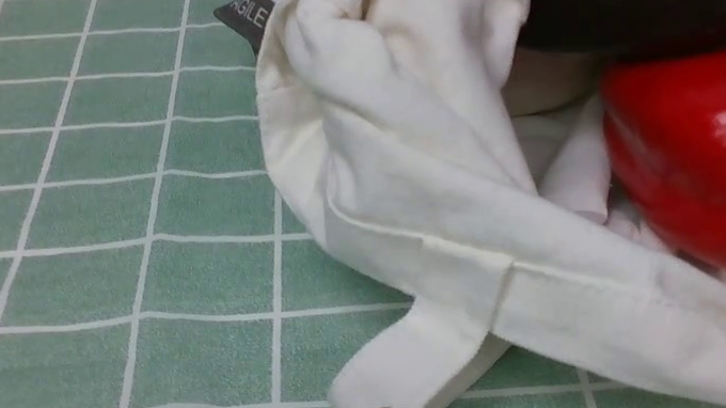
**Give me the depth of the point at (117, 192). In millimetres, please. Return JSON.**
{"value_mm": 373}

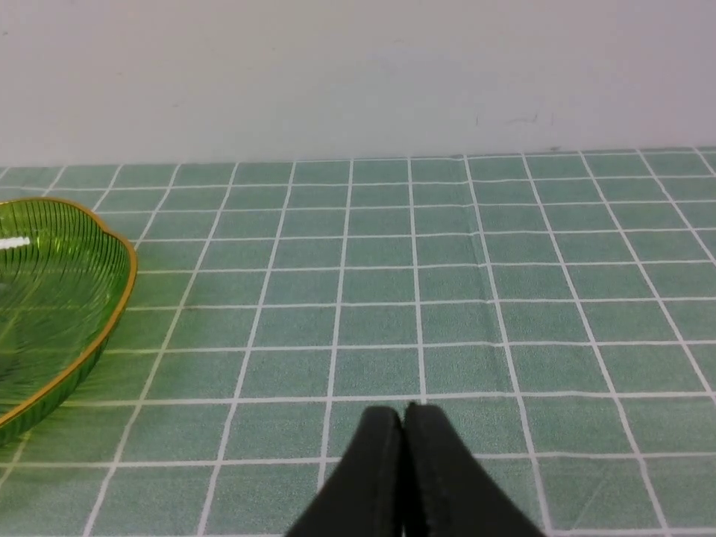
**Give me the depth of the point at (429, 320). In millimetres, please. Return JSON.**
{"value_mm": 395}

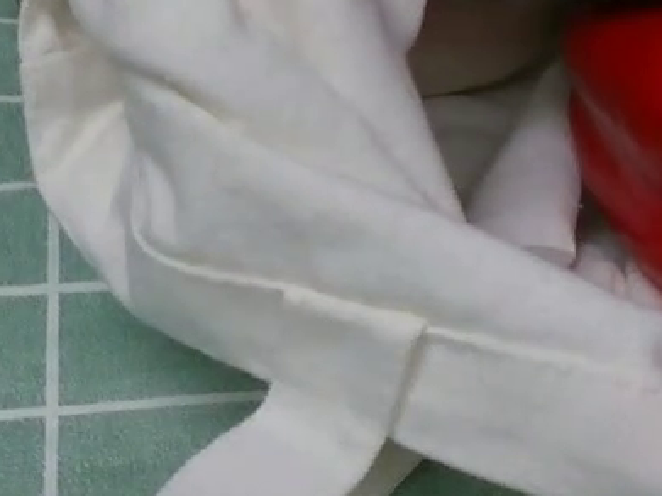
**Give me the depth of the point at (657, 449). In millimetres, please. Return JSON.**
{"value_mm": 254}

